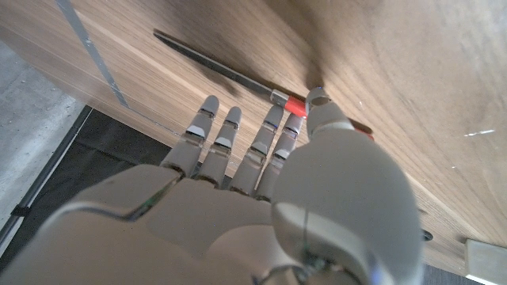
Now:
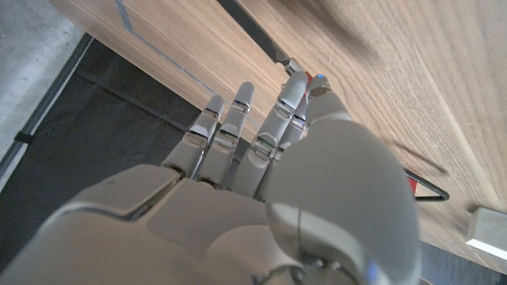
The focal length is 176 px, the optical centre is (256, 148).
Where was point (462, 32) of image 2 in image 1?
[387, 127]
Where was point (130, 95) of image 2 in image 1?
[127, 154]
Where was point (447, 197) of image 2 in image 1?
[430, 236]
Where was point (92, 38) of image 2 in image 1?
[92, 109]
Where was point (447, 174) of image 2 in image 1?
[426, 213]
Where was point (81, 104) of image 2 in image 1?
[79, 169]
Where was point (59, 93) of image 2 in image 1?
[59, 161]
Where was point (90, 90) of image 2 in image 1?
[89, 155]
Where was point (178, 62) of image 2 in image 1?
[170, 128]
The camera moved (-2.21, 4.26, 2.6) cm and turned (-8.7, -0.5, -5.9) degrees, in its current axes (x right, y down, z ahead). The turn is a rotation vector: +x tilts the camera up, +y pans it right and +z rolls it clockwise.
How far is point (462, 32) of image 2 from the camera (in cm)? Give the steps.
Same point in image 1: (387, 127)
Lens distortion: small, but non-square pixels can throw off triangulation
Depth by eye ≈ 11.4 cm
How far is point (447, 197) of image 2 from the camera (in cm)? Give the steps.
Same point in image 1: (430, 236)
Lens distortion: small, but non-square pixels can throw off triangulation
Depth by eye ≈ 25.0 cm
